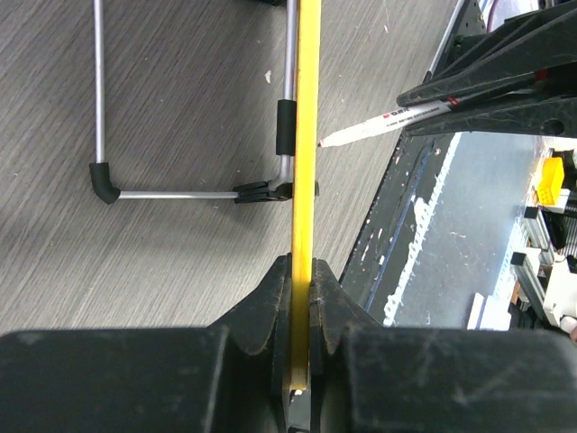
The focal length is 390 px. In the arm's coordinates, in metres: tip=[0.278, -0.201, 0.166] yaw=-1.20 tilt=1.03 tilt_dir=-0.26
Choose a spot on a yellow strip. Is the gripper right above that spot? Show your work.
Yellow strip: pixel (308, 56)
Going straight down, the gripper lands at: (139, 228)
Error right in the image ~ -0.020 m (measured parallel to the ground, though from here the point appears right of the landing spot)
Error up in the image ~ 0.067 m
Image right, in the arm's axes = (cos(yaw), sin(yaw)) = (cos(-1.20), sin(-1.20)) = (0.362, -0.932)
Image up, in the arm's axes = (-sin(yaw), cos(yaw)) = (0.932, 0.362)
Move = error right * image right + error up * image up = -0.020 * (0.362, -0.932) + 0.067 * (0.932, 0.362) = (0.055, 0.043) m
Goal = tip + move = (0.278, -0.201) + (0.055, 0.043) = (0.333, -0.158) m
Length of the move = sqrt(0.055**2 + 0.043**2) = 0.070 m
Lined up (within 0.02 m)? 0.070 >= 0.02, so no
